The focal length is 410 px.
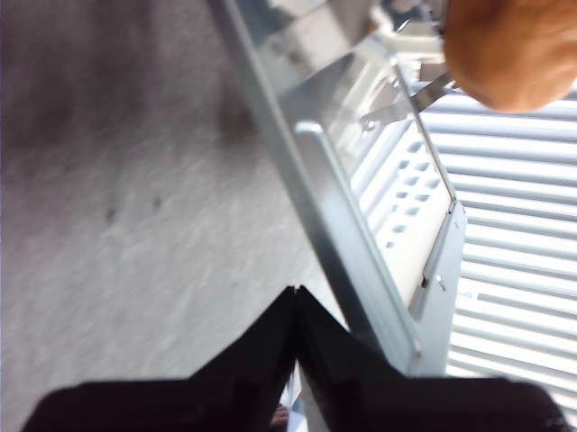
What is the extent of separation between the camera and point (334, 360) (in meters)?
0.08

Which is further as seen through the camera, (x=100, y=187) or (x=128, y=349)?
(x=128, y=349)

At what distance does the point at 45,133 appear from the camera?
0.460 ft

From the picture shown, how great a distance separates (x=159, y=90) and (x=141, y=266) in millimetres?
81

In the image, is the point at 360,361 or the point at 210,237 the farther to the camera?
the point at 210,237

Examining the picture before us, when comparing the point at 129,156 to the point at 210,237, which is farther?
the point at 210,237

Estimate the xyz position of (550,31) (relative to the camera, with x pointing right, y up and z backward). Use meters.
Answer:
(0.098, 0.071, -0.157)

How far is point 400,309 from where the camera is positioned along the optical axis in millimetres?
158

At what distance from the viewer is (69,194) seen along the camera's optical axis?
0.15 meters

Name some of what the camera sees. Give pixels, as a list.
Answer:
- orange-brown potato (514, 49)

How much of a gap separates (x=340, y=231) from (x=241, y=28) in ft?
0.22

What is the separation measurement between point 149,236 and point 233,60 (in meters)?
0.10

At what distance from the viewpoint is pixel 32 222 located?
14.1 centimetres

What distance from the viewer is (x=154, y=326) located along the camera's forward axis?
209mm

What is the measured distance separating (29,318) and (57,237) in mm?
30

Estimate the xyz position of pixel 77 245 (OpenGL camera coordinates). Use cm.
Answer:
(-8.4, -1.1, -15.8)

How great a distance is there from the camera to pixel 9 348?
14.0cm

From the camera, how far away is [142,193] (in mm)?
184
